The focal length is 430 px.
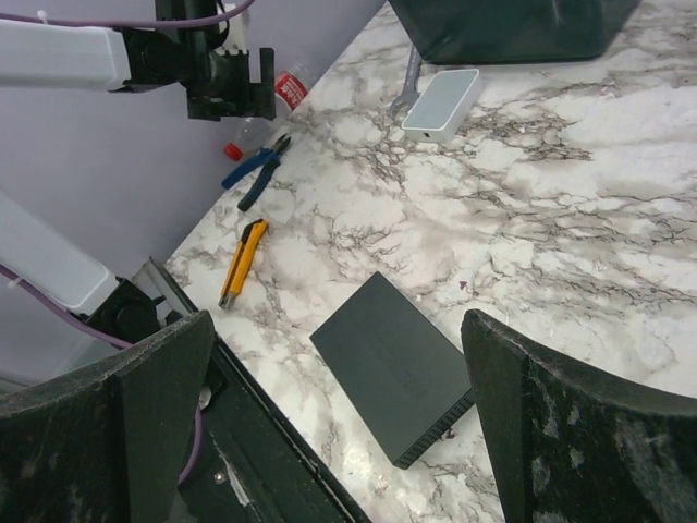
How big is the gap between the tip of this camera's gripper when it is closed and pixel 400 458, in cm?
22.7

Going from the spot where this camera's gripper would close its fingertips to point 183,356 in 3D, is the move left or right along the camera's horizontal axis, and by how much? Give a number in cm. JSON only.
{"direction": "left", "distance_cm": 4.4}

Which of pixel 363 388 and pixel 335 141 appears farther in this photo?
pixel 335 141

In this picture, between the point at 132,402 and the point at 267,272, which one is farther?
the point at 267,272

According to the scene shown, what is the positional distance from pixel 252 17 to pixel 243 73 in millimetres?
188

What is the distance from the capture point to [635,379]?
11.51 inches

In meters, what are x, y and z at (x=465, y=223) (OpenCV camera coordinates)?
(0.118, -0.042, 0.442)

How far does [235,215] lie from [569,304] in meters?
0.53

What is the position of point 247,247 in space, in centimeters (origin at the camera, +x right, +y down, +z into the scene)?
(-14.8, -2.4, 60.6)

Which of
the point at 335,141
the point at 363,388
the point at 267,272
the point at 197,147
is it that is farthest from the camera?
the point at 197,147

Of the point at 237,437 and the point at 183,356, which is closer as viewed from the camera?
the point at 183,356

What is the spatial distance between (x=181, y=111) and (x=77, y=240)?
0.28m

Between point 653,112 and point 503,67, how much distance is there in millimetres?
203

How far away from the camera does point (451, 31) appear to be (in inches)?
21.10

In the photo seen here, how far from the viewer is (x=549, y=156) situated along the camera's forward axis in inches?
16.90

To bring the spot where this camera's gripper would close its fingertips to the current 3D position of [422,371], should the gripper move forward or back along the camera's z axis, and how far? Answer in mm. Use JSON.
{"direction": "forward", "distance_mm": 206}

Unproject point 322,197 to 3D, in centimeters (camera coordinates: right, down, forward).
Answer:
(-4.0, -9.4, 59.8)

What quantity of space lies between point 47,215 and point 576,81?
761 millimetres

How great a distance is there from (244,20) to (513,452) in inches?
25.90

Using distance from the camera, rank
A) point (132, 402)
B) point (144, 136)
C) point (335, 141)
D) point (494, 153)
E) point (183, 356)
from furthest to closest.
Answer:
point (144, 136) > point (335, 141) > point (494, 153) > point (183, 356) > point (132, 402)

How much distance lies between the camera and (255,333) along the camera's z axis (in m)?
0.53

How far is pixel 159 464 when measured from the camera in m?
0.11

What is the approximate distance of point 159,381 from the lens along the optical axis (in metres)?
0.11

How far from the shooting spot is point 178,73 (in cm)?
50.5

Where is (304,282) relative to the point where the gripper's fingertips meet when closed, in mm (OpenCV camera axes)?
(-53, 3, 378)

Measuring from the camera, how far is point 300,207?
61.5cm

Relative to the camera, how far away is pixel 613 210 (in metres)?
0.36
